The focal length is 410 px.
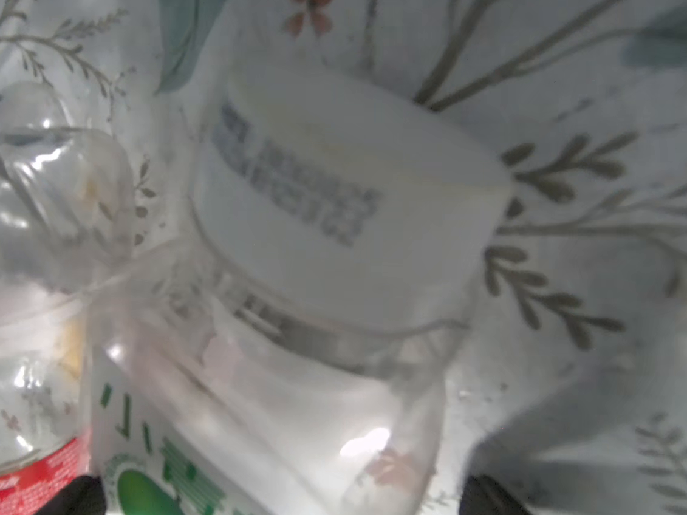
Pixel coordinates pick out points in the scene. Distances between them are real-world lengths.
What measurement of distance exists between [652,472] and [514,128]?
6.9 cm

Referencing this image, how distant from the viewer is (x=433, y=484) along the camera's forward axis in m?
0.11

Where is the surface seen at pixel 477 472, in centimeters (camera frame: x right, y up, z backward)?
(3.1, -4.8, -10.1)

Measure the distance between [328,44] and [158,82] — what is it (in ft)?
0.14

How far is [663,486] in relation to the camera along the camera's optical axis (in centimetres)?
8.8

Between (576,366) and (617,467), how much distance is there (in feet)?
0.08

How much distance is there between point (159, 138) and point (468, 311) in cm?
7.9

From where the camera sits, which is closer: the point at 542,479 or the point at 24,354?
the point at 24,354

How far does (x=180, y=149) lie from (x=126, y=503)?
0.08 m

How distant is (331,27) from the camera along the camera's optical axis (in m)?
0.07

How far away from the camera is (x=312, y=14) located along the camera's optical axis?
75 mm

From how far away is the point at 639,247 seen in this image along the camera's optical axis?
0.244 feet

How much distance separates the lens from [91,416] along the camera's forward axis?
8.6 cm

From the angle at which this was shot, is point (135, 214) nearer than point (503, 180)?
No

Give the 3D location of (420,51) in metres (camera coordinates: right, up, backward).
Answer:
(0.012, 0.033, -0.073)

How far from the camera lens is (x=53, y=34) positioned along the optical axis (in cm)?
9.2

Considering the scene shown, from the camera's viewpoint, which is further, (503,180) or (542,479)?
(542,479)

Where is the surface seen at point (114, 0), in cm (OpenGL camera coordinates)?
(-5.1, 5.3, -8.5)

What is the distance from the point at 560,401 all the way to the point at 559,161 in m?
0.04

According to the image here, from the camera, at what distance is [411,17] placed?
71 mm

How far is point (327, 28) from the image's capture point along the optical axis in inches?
2.96
